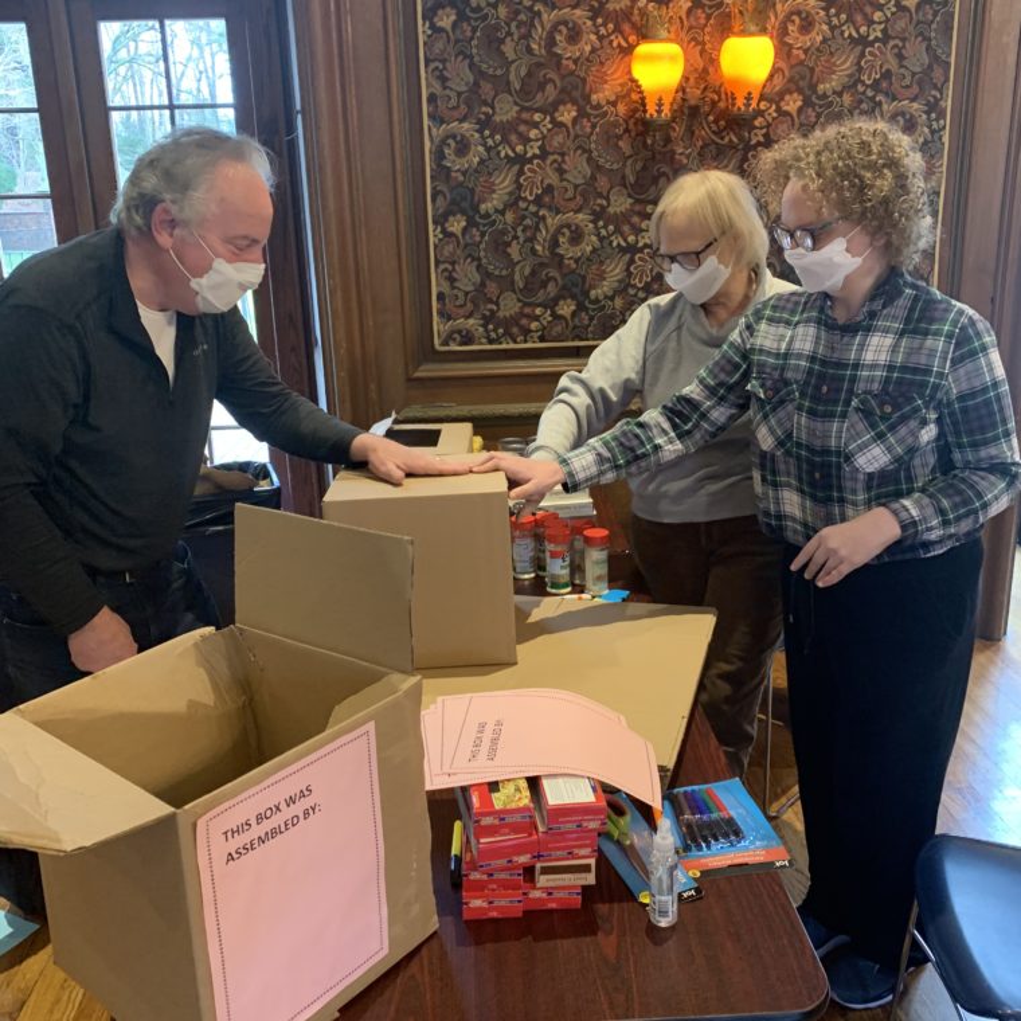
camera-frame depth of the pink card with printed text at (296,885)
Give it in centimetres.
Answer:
approx. 156.3 centimetres
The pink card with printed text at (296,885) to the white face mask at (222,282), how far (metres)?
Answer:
approx. 1.134 metres
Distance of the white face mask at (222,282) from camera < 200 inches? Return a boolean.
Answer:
true
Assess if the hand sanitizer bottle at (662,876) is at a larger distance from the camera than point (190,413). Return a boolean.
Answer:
false
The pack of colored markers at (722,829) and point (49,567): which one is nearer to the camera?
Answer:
the pack of colored markers at (722,829)
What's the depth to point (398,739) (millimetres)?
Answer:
approx. 1632 millimetres
